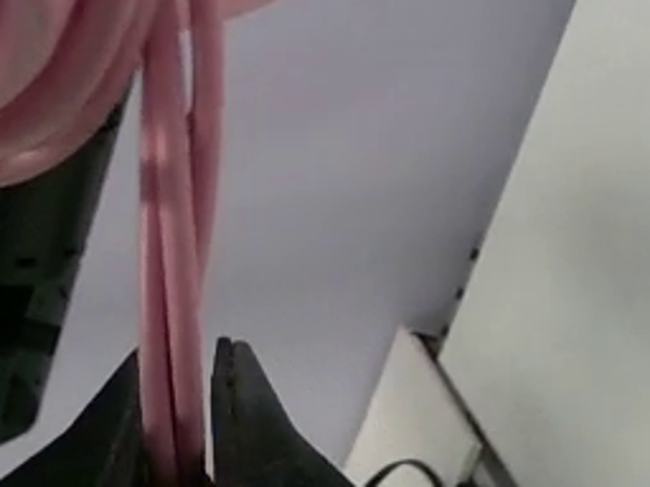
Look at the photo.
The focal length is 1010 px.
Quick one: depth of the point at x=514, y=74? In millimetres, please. About 690 millimetres.
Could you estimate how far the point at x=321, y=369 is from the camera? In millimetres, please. Approximately 746 millimetres.
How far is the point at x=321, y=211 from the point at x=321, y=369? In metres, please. That's roughly 0.12 metres.
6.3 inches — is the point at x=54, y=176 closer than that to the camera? no
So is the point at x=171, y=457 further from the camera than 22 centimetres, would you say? no
